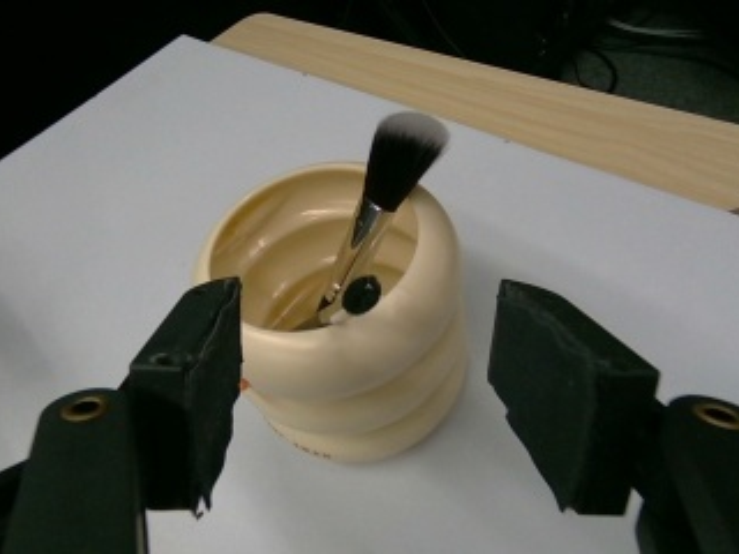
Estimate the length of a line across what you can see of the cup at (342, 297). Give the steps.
Real size ≈ 12.6 cm
Opposite edges: (290, 174), (407, 448)
Apparent size = √((407 − 290)² + (448 − 174)²) = 298 px
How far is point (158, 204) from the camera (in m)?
0.384
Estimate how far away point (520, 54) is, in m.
1.320
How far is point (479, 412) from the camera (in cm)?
22.9
